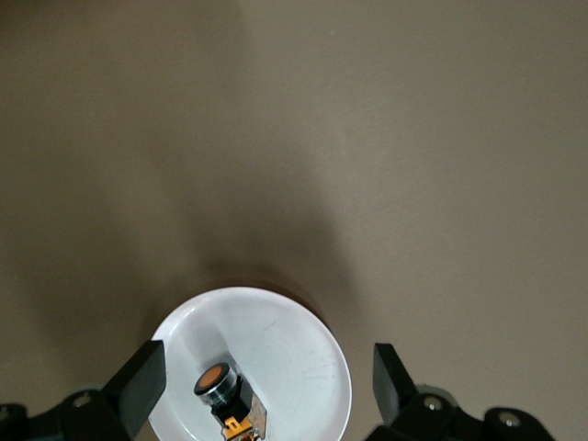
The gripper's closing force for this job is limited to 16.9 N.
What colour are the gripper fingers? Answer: Black.
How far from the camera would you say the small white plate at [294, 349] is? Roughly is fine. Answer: The depth is 0.32m.
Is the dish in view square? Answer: No, it's round.
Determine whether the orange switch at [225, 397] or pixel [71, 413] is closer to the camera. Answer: Pixel [71, 413] is nearer the lens.
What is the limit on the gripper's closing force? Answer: The closing force is limited to 16.9 N.
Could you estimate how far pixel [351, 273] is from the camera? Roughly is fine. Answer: I'd estimate 0.31m.
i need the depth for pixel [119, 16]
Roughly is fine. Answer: Around 0.30m.
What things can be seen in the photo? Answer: A dish, a push-button part, gripper fingers, a plain surface.
